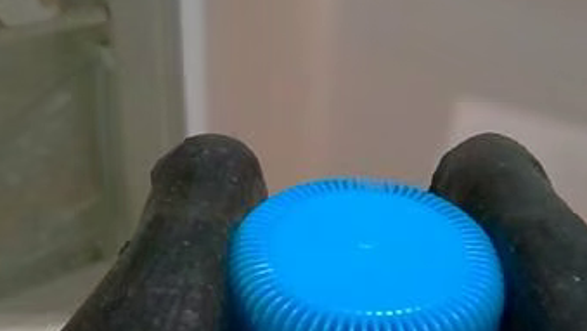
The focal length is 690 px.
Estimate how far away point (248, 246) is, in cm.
7.4
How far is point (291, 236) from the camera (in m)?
0.075
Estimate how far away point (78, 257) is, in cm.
55.3
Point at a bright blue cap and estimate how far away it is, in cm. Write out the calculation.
Position in the image: (367, 286)
Opposite edges: (234, 318), (499, 318)
Apparent size = 499 − 234 = 265 px
Real size ≈ 2.6 cm
Depth = focal length × real size ÷ apparent size = 690 × 2.6 ÷ 265 = 6.8 cm
